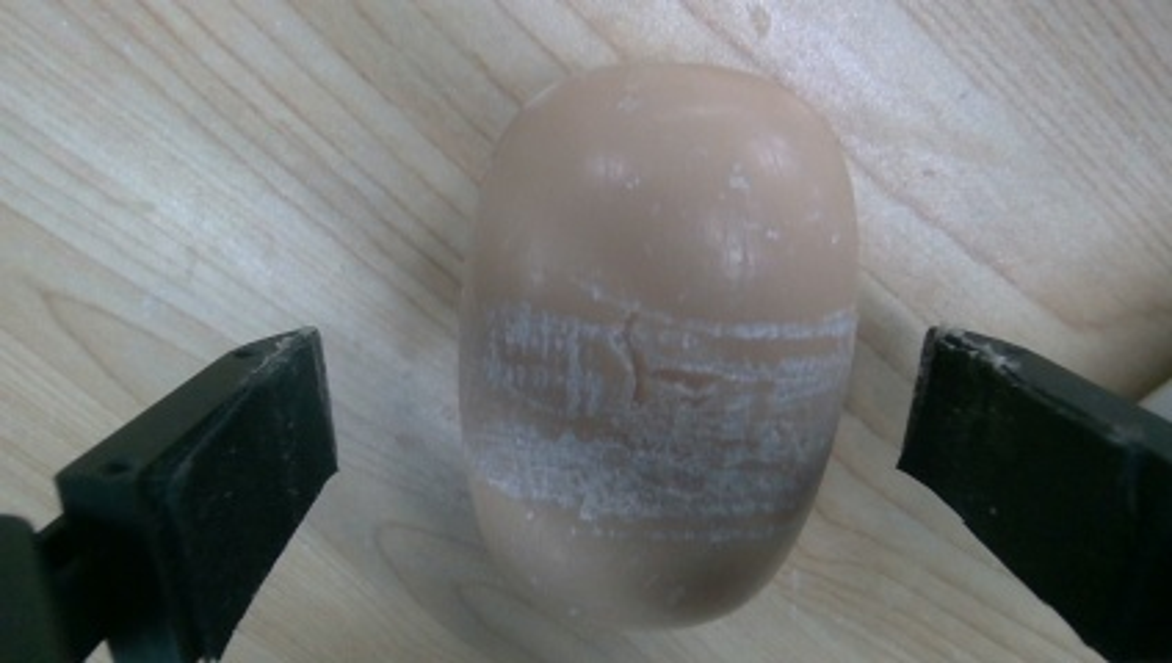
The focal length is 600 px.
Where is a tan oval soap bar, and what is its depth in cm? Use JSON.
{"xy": [656, 308], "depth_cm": 6.9}
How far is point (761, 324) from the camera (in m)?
0.071
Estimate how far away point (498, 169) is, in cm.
7.5
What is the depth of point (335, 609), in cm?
13.2
